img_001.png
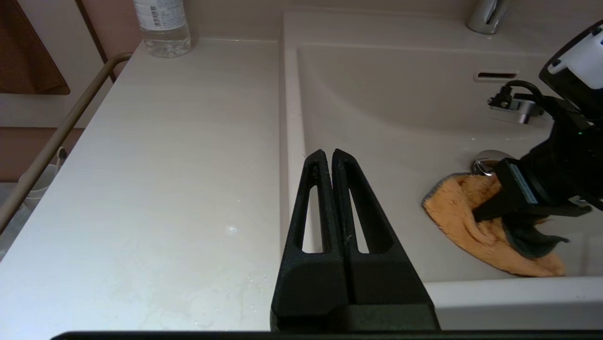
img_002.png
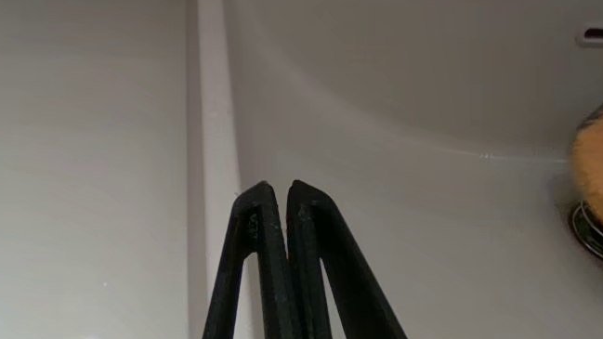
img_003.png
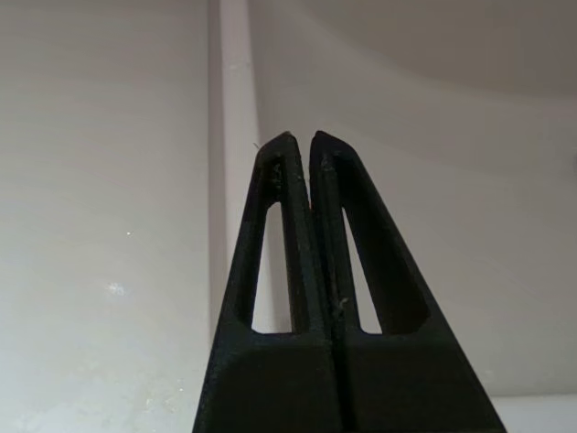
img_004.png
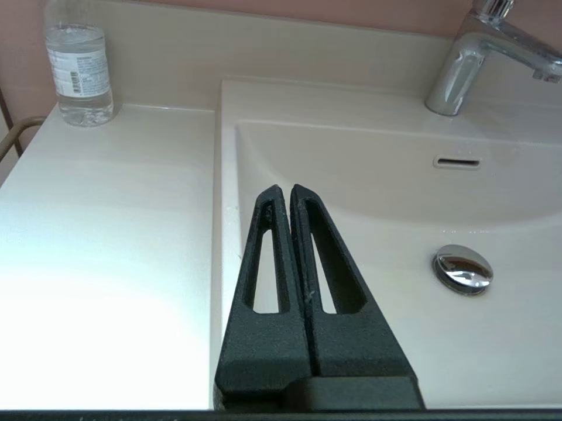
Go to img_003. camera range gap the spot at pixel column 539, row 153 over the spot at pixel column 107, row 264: 18.2 cm
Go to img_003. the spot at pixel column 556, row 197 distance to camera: 43.9 cm
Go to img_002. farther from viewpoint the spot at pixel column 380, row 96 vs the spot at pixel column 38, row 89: the spot at pixel column 380, row 96
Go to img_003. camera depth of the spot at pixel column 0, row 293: 26.7 cm
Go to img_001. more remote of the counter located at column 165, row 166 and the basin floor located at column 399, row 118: the basin floor
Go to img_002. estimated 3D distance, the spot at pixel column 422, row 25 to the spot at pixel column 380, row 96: 5.8 cm
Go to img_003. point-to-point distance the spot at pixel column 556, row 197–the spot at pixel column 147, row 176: 29.4 cm
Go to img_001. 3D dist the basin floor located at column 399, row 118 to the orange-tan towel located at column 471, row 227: 19.9 cm
